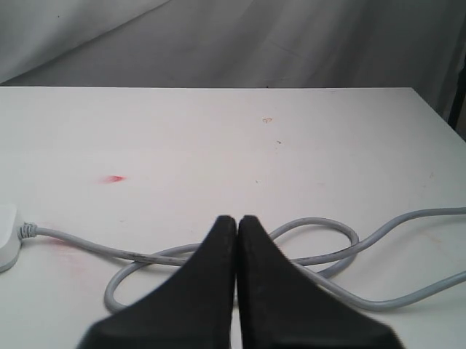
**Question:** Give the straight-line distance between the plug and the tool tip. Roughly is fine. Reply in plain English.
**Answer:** From the fingertips, the distance to the plug comes to 311 millimeters.

